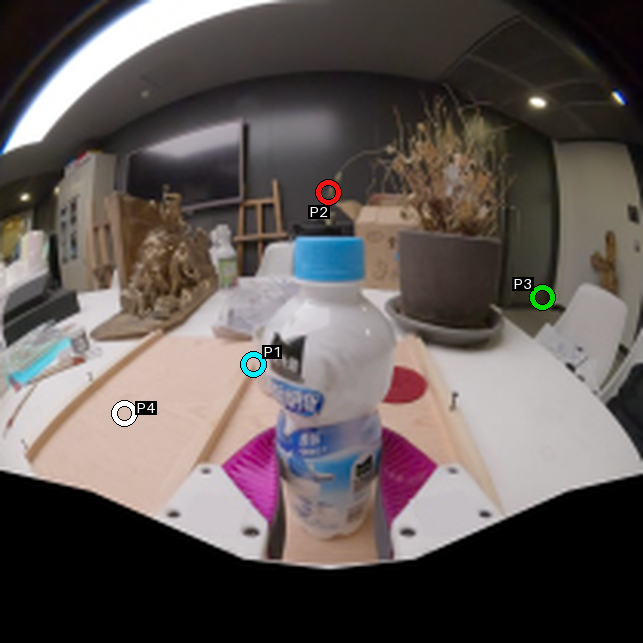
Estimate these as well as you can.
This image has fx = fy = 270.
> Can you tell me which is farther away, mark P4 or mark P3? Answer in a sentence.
Mark P3 lies farther out.
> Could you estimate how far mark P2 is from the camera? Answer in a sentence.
It's about 230.6 cm away.
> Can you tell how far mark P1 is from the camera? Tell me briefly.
Estimated at 38.9 cm.
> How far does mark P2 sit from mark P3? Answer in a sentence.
It comes to 324.1 cm.
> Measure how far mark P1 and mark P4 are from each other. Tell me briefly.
Approximately 21.6 cm.
